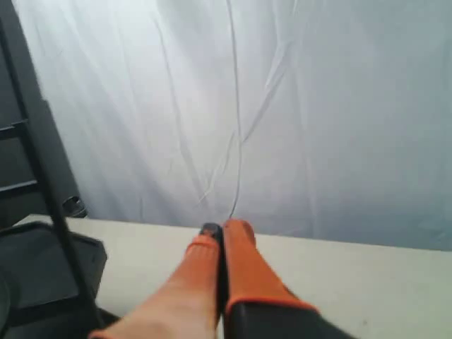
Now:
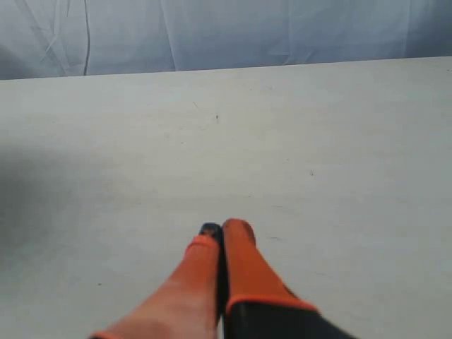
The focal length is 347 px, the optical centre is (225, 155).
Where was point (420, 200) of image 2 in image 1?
out of view
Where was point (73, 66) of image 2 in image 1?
[220, 213]
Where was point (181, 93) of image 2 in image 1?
[325, 274]
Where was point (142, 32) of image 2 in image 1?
[286, 194]
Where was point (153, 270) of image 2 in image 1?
out of view
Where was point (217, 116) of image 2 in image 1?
[368, 321]
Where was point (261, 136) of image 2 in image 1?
out of view
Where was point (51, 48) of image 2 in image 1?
[205, 197]
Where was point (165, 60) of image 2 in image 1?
[305, 219]
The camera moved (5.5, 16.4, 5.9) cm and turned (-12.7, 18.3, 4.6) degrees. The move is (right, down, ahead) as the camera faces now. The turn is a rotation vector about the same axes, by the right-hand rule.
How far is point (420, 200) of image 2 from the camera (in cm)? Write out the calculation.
Match in image 1: out of view, so can't triangulate
Depth: about 34.8 cm
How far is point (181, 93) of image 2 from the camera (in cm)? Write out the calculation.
Match in image 1: (325, 274)
Lens distortion: small
Without the rotation = (325, 274) rotated by (12.7, -18.3, -4.6) degrees = (215, 186)
Parallax in y = 186 - 93 = 93 px
Pixels from centre = 186 - 155 = 31 px
Depth = (focal length * move down - pixels from centre * move ahead) / parallax = (347 * 16.4 - 31 * 5.9) / 93 = (5690.8 - 182.9) / 93 = 5507.9 / 93 = 59.2 cm
